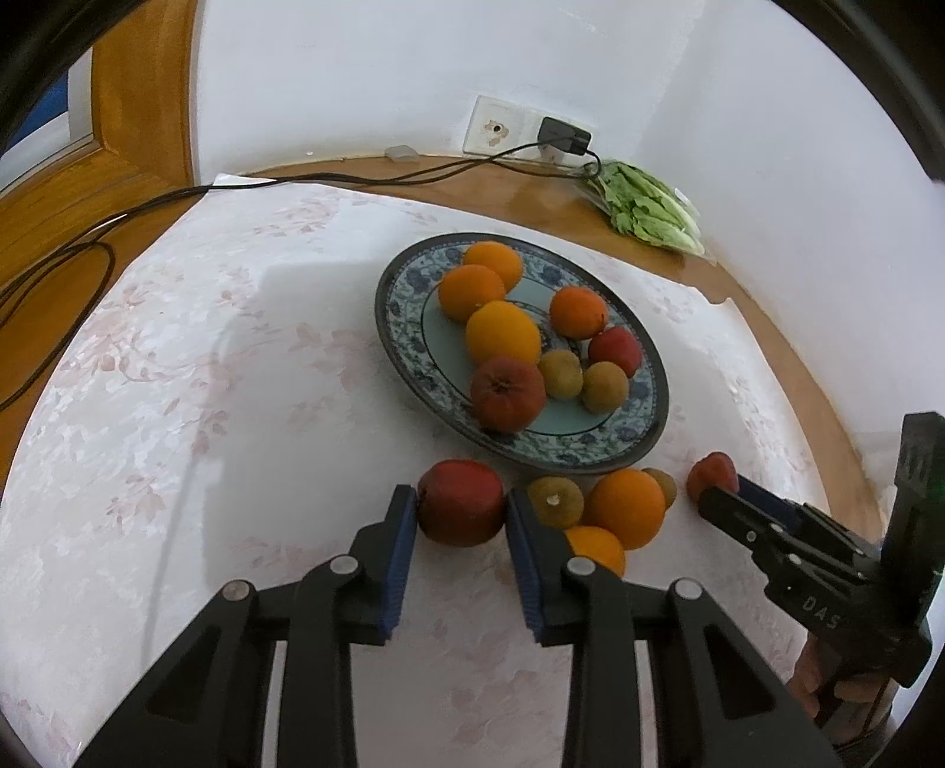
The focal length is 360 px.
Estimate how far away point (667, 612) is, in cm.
6.3
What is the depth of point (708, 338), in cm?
28.7
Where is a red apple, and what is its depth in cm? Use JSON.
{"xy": [615, 345], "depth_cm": 18.2}
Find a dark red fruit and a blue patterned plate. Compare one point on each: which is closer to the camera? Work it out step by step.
Dark red fruit: at (460, 510), depth: about 11.2 cm
Blue patterned plate: at (569, 441), depth: about 16.5 cm
Depths: 11.2 < 16.5
Closer to the camera: dark red fruit
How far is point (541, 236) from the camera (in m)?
0.306
